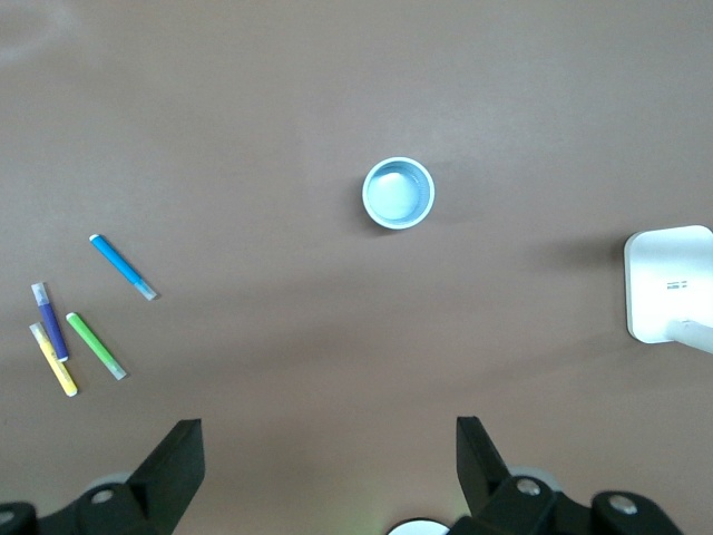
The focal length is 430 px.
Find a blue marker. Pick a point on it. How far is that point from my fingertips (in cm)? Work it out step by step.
Where the fingertips would meet: at (330, 426), depth ≈ 16.4 cm
Blue marker: at (97, 240), depth ≈ 66.0 cm
Forward = object depth - fingertip depth = 66.0 - 16.4 = 49.6 cm
Right of the fingertips ≈ -39.3 cm
Down from the fingertips ≈ -10.5 cm
Total distance = √(forward² + right² + down²) = √(49.6² + (-39.3)² + (-10.5)²) = 64.1 cm
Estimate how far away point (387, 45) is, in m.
0.61
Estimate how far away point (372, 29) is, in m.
0.60
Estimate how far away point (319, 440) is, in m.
0.71
